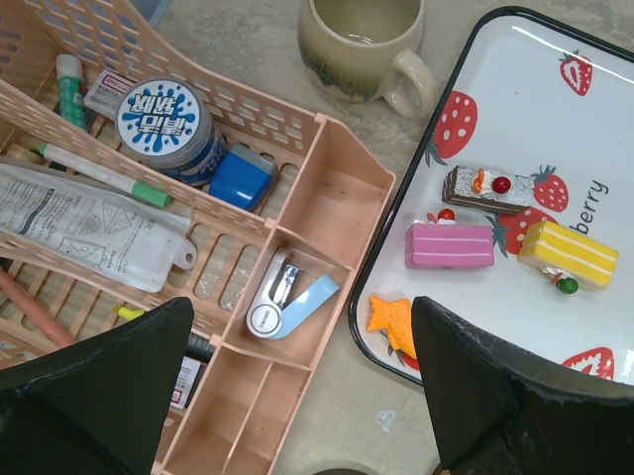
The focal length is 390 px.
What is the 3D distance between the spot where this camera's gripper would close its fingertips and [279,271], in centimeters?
13.3

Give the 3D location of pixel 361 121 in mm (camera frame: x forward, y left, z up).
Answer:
(355, -36, 110)

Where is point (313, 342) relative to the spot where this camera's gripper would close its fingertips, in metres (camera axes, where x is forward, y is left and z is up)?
(0.147, -0.002, -0.053)

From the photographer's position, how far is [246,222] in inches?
11.11

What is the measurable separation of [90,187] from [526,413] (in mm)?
346

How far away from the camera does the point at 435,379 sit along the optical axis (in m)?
0.118

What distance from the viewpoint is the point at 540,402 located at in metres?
0.062

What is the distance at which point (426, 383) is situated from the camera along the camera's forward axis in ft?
0.415

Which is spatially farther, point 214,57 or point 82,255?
point 214,57

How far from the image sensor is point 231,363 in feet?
0.973

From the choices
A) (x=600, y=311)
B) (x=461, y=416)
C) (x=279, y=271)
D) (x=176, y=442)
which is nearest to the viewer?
(x=461, y=416)

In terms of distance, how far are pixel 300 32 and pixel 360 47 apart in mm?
59

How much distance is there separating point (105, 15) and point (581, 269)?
394 mm

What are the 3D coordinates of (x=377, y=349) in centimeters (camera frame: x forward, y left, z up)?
(31.0, -4.5, -8.8)

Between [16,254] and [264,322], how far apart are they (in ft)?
0.500

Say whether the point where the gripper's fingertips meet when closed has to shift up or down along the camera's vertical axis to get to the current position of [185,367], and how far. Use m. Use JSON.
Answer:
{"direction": "down", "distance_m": 0.074}

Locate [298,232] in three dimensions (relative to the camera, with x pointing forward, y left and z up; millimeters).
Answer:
(334, 20, 8)

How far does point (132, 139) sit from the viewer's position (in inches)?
10.62

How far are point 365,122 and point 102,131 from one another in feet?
0.787

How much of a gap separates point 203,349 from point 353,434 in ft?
0.454

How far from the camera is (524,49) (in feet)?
1.200

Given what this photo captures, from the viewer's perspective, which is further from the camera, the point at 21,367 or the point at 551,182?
the point at 551,182

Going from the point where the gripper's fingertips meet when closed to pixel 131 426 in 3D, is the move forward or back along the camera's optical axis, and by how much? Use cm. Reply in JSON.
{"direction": "back", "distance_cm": 4.9}

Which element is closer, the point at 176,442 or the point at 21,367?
the point at 21,367

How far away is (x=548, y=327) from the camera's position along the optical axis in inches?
12.74

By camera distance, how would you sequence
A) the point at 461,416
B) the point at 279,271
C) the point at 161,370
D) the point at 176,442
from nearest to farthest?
1. the point at 461,416
2. the point at 161,370
3. the point at 176,442
4. the point at 279,271

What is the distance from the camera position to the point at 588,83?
0.362 m
